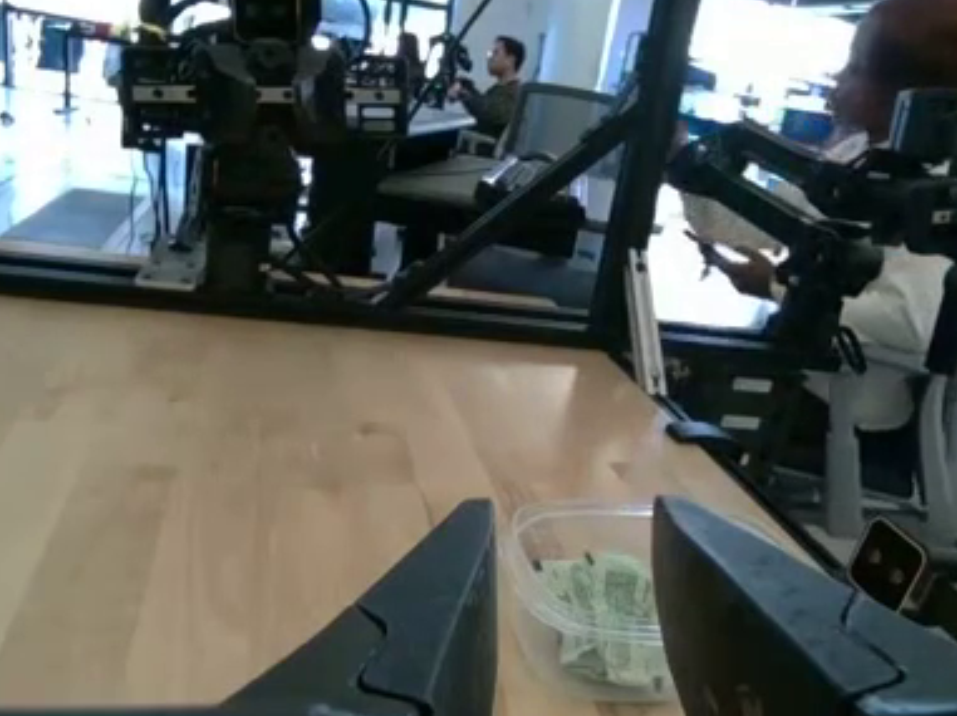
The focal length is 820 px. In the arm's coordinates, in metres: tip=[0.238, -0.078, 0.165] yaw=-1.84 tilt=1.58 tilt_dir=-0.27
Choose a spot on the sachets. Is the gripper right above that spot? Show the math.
Sachets: pixel (601, 616)
Where the gripper would land: below the picture
Offset right in the picture ≈ 0.073 m
Offset up in the picture ≈ 0.225 m
Picture right, in the arm's axes = (cos(yaw), sin(yaw)) = (cos(-1.84), sin(-1.84)) = (-0.266, -0.964)
Picture up, in the arm's axes = (-sin(yaw), cos(yaw)) = (0.964, -0.266)
Move = offset right × picture right + offset up × picture up = 0.073 × (-0.266, -0.964) + 0.225 × (0.964, -0.266) = (0.197, -0.130) m
Target = tip + move = (0.238, -0.078) + (0.197, -0.130) = (0.435, -0.208) m
Distance to move = √(0.197² + (-0.130)²) = 0.236 m
Lined up (within 0.02 m)? 0.236 ≥ 0.02, so no
